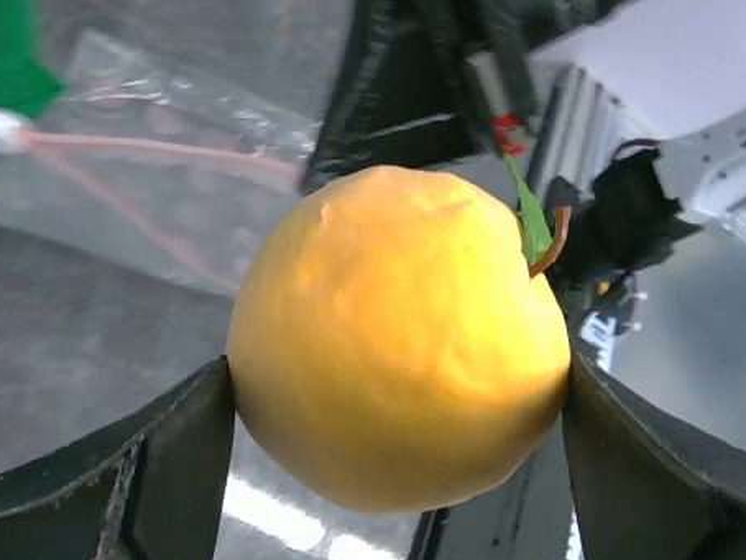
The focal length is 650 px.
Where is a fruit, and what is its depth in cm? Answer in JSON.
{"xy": [400, 347], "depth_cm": 11.7}
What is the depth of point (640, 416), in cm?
10.5
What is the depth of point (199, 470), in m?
0.12
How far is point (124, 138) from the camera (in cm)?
43.8
